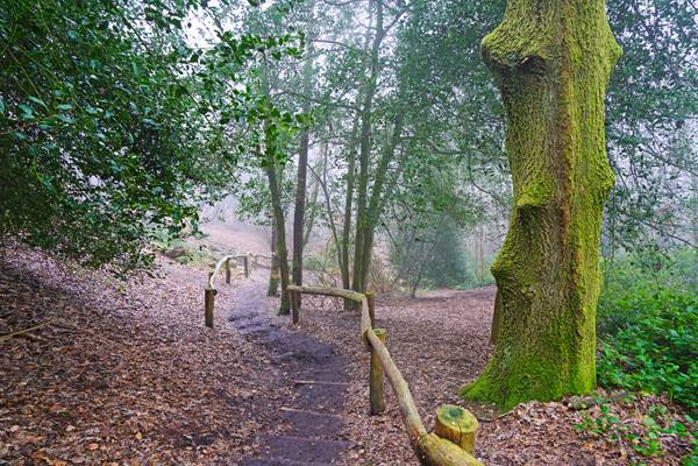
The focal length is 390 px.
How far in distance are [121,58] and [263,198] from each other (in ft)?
24.7

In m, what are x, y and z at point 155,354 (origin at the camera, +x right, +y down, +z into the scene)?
(-2.76, 1.73, 5.52)

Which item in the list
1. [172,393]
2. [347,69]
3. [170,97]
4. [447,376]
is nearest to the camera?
[170,97]

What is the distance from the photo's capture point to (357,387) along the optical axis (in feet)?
18.4

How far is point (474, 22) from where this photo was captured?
6.46m

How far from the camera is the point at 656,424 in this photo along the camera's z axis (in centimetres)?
334

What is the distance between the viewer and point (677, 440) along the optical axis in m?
3.19

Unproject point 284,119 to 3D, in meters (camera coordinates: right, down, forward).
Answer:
(-0.54, -0.94, 3.22)

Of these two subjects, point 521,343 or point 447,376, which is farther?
point 447,376

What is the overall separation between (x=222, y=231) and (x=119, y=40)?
3152 centimetres

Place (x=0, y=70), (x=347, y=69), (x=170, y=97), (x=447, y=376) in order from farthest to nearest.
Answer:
(x=347, y=69) → (x=447, y=376) → (x=170, y=97) → (x=0, y=70)

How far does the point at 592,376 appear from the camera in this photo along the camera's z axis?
13.0 feet

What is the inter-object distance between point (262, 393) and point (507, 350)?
3387 mm

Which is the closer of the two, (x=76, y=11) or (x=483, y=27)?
(x=76, y=11)

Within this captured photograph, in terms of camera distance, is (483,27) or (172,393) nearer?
(172,393)

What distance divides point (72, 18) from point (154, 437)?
360cm

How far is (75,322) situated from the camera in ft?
17.9

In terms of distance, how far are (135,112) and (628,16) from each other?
269 inches

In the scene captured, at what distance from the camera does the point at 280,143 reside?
7102 millimetres

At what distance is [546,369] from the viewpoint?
391 cm

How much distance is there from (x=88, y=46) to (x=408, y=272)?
15.7 metres

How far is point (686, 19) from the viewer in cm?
562

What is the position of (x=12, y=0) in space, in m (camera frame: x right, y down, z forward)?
(-1.98, -1.36, 2.28)
